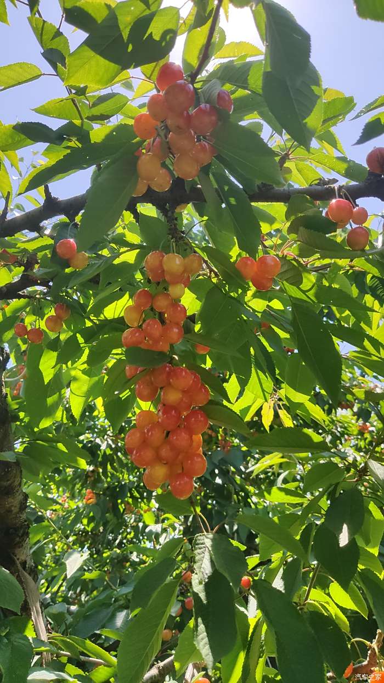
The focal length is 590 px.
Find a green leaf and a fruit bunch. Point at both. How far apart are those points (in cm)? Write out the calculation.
Green leaf: at (317, 348), depth ~ 50.5 cm
Fruit bunch: at (176, 131), depth ~ 45.0 cm
Offset in the image plane ~ 20.4 cm
Depth offset = 50.5 - 45.0 = 5.5 cm
Distance = sqrt(offset in the image plane**2 + depth offset**2) = sqrt(20.4**2 + 5.5**2) = 21.1 cm
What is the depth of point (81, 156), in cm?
45.8
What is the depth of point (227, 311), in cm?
54.5
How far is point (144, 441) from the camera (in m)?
0.493
